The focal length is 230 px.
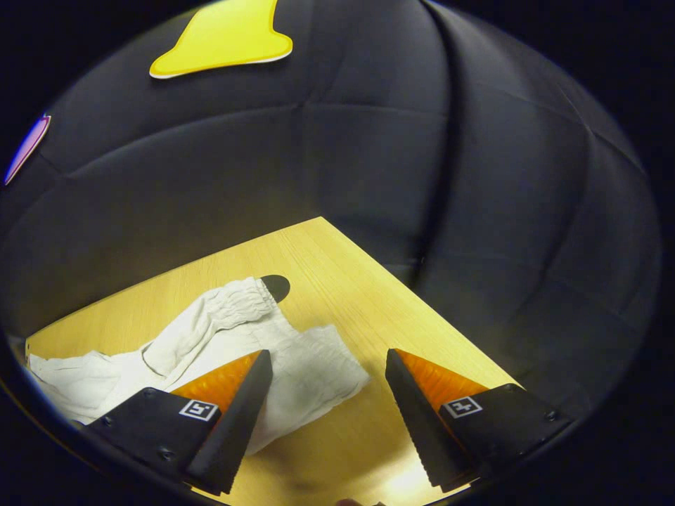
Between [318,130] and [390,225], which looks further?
[390,225]

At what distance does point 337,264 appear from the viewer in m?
0.326

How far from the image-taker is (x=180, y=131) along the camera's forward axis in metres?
0.185

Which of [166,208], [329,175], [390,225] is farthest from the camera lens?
[390,225]

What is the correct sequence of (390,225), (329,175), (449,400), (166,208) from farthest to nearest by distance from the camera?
1. (390,225)
2. (329,175)
3. (166,208)
4. (449,400)

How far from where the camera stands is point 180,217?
264 millimetres

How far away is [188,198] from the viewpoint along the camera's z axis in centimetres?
25.4

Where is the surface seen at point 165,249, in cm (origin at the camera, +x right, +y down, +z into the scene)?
(-27.1, -0.9, 28.0)

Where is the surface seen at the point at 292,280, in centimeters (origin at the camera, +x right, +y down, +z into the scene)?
(-6.2, 4.2, 30.2)

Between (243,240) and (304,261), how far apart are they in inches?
4.90

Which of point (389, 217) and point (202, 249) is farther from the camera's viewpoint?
point (389, 217)

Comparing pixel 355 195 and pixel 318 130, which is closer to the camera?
pixel 318 130

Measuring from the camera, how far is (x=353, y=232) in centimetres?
48.8

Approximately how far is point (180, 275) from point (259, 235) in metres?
0.162

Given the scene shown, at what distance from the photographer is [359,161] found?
14.87 inches

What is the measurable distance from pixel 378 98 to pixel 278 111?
0.183 m

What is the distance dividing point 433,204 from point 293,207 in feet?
1.017

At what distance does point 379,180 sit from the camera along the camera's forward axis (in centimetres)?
42.4

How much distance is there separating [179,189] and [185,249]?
0.118 metres

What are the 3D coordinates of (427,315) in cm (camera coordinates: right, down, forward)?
(11.6, 8.9, 26.0)

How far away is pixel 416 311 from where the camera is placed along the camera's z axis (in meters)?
0.264

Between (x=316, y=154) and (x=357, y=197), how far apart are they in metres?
0.138

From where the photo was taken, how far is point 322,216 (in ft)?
1.395
